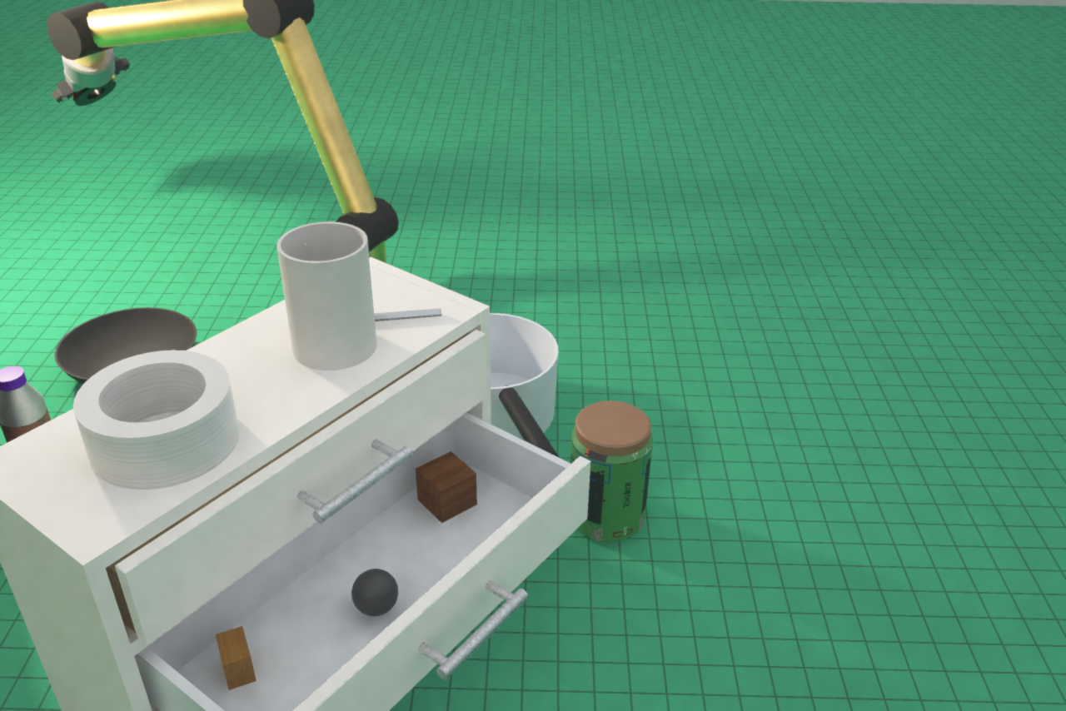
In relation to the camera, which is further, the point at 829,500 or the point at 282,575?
the point at 829,500

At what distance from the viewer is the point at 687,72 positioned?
7.966 feet

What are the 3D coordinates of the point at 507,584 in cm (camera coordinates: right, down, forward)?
(-2.2, 20.1, 85.3)

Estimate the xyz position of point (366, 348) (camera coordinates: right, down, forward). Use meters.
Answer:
(-0.144, -0.006, 0.841)

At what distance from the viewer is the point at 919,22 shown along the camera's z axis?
284.4cm

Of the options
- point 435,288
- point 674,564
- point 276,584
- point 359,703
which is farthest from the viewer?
point 674,564

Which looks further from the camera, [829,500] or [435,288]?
[829,500]

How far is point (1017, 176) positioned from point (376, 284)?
149.4 centimetres

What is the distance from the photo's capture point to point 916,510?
1.11 metres

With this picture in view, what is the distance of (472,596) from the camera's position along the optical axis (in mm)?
807

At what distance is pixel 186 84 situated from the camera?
2.30 meters

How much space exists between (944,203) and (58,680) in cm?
162.2

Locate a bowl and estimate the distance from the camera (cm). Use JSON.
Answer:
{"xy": [122, 339], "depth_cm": 135.7}

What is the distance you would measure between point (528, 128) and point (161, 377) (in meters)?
1.45

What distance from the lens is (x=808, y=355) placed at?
4.513ft

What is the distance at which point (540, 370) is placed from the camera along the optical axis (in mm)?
1284

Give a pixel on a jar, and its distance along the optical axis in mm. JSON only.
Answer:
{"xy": [614, 467], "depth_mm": 999}

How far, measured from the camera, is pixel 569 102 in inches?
87.77

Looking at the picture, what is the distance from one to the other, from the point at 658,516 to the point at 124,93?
1.76 meters
